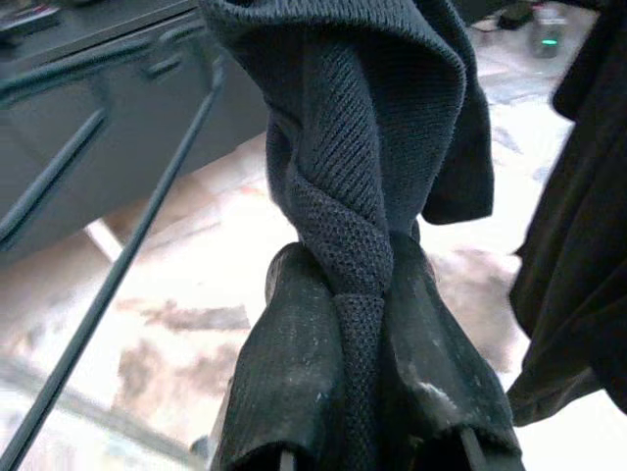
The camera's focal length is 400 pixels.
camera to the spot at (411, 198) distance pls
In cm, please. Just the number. 9.3
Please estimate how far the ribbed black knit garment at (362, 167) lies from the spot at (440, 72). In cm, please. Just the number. 2.5
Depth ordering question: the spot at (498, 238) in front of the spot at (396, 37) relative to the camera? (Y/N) N
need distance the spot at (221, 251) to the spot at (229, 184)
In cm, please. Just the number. 24.3
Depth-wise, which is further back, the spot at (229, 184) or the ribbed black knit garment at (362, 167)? spot at (229, 184)
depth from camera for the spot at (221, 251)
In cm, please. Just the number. 103.5
